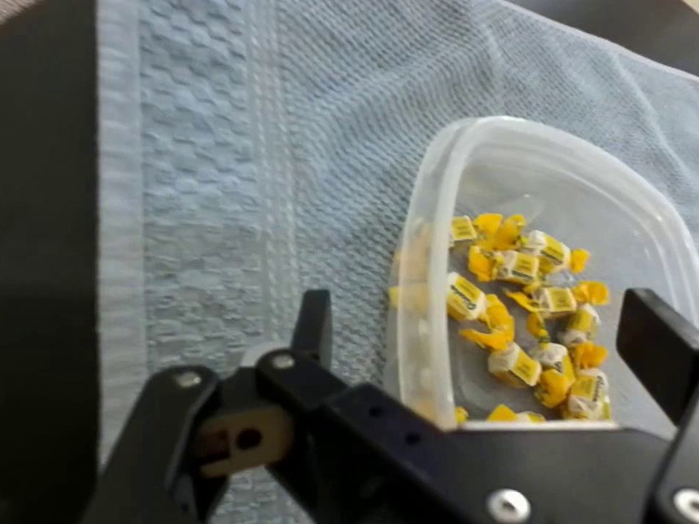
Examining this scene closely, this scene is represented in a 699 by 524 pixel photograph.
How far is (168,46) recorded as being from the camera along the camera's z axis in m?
0.200

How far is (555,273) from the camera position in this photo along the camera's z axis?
25.2 centimetres

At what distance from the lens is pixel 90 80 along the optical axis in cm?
17.9

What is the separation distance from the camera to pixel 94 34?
7.24 inches

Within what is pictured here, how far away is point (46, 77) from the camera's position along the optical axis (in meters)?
0.175

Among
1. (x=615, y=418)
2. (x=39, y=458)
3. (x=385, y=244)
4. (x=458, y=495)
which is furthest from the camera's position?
(x=615, y=418)

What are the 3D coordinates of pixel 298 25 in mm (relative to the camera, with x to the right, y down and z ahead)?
(-22, -103, 234)

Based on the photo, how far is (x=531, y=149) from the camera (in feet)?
0.819

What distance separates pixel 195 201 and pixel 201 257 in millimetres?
20

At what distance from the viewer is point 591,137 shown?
1.082 feet

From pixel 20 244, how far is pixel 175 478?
0.107m

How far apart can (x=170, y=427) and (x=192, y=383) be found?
1.3 cm

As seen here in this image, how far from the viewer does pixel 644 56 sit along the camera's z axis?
40.4 centimetres

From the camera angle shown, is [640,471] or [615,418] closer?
[640,471]

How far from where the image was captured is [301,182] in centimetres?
21.2

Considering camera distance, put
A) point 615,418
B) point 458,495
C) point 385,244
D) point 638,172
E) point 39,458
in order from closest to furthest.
point 458,495 < point 39,458 < point 385,244 < point 615,418 < point 638,172

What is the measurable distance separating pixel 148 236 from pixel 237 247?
0.029 meters

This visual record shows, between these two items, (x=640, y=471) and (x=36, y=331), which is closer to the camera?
(x=640, y=471)

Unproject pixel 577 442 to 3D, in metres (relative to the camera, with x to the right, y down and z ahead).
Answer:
(0.040, 0.031, 0.091)

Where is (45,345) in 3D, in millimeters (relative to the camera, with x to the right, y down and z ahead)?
(-83, 23, 151)

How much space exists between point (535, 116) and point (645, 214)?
8.4cm

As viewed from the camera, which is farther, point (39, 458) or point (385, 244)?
point (385, 244)

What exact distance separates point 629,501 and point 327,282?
0.461 ft
